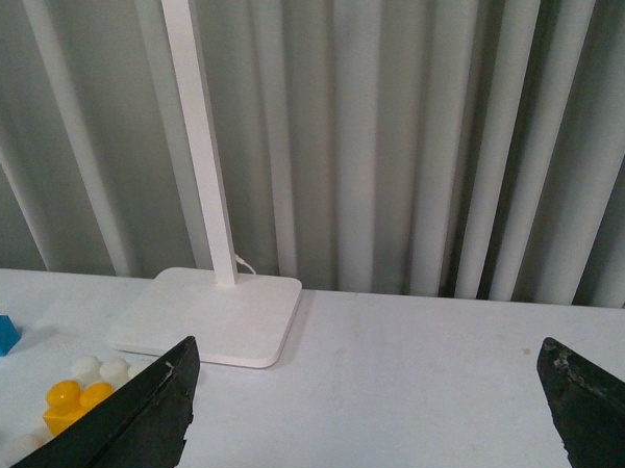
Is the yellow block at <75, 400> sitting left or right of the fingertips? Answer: Left.
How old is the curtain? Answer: I can't tell the curtain's age from a photo.
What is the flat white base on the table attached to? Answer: A white upright post
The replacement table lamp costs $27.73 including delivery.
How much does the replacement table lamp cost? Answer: $27.73
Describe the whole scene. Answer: A white tabletop stands in front of a grey curtain with vertical folds. On the left are a white post on a flat base, a small blue object, and some rounded yellow and white objects. Two dark gripper fingers reach in from the lower edges, and the middle of the table is mostly bare.
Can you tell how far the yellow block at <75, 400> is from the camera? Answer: 40.4 centimetres.
